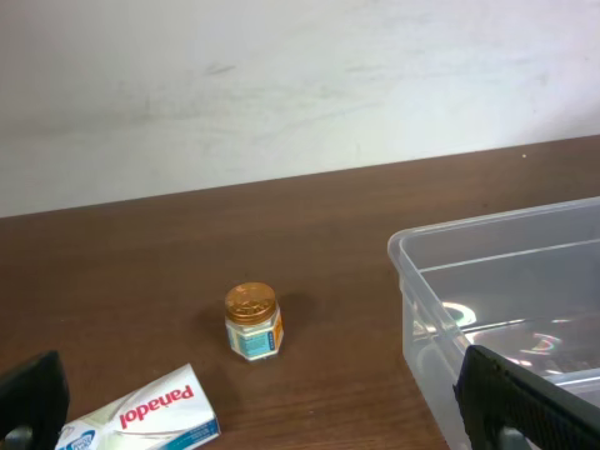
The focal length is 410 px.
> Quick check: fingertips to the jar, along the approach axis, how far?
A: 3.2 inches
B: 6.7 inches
B
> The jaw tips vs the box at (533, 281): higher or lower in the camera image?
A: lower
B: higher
A
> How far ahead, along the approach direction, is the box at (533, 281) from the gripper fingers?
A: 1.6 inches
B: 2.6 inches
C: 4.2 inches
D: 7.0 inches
D
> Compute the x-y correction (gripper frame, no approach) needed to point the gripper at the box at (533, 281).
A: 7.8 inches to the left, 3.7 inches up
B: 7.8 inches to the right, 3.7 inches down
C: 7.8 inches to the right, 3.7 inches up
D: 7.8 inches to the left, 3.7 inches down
B
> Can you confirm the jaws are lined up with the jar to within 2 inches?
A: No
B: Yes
A
